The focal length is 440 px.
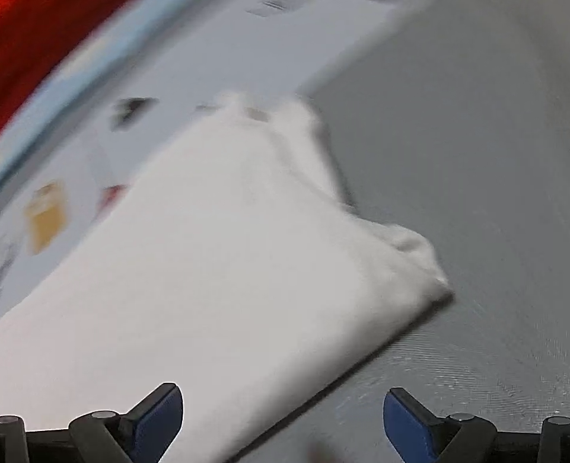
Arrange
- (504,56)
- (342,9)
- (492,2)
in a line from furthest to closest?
1. (342,9)
2. (492,2)
3. (504,56)

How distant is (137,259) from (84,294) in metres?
0.06

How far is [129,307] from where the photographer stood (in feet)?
1.09

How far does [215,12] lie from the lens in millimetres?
602

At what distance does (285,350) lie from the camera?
10.10 inches

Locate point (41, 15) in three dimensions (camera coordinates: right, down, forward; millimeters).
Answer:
(-463, -435, 694)

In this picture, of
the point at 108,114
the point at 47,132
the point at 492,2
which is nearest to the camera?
the point at 492,2

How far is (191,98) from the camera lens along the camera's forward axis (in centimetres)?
48.7

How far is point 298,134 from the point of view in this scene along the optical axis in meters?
0.35

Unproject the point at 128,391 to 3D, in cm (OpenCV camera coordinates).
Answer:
(-11.2, 11.2, 28.8)

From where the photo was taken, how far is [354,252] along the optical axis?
10.50 inches

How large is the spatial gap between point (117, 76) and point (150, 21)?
0.418 feet

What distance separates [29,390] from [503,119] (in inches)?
17.29

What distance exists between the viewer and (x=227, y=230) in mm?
326

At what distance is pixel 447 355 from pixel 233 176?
0.22 meters

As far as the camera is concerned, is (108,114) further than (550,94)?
Yes

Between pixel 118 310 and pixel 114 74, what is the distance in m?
0.47

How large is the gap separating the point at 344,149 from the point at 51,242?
35.9 centimetres

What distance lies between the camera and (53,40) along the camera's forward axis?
0.74 meters

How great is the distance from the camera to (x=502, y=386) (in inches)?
7.62

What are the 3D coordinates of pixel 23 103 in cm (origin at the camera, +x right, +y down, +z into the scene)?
(-53.9, -28.4, 78.6)

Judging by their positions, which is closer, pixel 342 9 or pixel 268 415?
pixel 268 415
